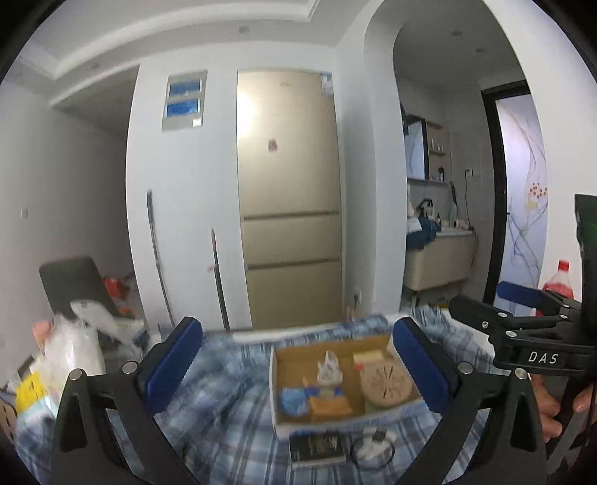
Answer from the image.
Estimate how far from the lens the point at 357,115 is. Estimated at 135 cm.
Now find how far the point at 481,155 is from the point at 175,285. It's about 285 cm.
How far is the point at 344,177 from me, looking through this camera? I'd estimate 170 cm.
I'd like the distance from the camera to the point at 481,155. It's about 144 cm away.
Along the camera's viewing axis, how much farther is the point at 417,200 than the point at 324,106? Roughly 77 cm.
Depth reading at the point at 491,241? I'd say 150 cm.
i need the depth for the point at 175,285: Looks like 157 cm.
